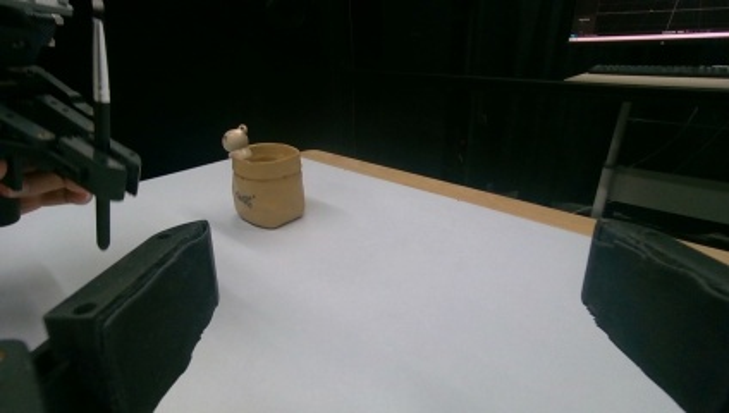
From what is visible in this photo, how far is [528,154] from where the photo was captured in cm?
198.7

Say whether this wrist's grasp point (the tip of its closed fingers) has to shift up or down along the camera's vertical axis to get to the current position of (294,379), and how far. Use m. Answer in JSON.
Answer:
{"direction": "down", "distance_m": 0.100}

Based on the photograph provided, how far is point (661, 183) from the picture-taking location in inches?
57.21

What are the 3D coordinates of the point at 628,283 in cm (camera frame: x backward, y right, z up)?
(-7.4, 5.3, -1.5)

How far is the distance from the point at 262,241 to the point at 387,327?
6.90 inches

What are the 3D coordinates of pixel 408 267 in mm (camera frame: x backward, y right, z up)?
(-341, 41, -56)

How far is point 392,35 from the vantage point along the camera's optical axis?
5.471 ft

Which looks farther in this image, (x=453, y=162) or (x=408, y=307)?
(x=453, y=162)

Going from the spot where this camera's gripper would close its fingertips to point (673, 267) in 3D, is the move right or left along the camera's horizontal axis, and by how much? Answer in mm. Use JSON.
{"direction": "right", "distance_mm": 46}

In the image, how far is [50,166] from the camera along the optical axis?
0.678ft

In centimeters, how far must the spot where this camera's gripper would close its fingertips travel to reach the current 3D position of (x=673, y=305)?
6.6

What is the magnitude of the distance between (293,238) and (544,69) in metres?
1.760

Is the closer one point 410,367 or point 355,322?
point 410,367

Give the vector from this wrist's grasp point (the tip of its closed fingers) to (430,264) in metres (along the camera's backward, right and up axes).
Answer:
(-0.233, 0.053, -0.047)

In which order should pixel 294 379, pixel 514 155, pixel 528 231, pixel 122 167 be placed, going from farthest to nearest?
pixel 514 155 → pixel 528 231 → pixel 294 379 → pixel 122 167

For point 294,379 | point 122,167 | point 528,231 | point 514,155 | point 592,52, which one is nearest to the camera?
point 122,167

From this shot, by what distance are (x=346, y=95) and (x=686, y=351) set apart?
144.7cm

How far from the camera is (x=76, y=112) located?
0.786 ft

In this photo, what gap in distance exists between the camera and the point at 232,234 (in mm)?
401

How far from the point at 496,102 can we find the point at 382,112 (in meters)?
0.594

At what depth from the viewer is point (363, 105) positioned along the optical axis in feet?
5.172

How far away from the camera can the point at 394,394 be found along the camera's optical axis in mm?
218

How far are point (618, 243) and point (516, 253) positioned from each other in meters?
0.303

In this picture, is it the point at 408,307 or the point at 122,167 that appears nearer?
the point at 122,167

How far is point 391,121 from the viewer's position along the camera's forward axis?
179.8 cm

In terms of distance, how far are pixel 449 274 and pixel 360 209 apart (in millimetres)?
161

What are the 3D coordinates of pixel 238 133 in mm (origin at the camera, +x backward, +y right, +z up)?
(-398, -134, 78)
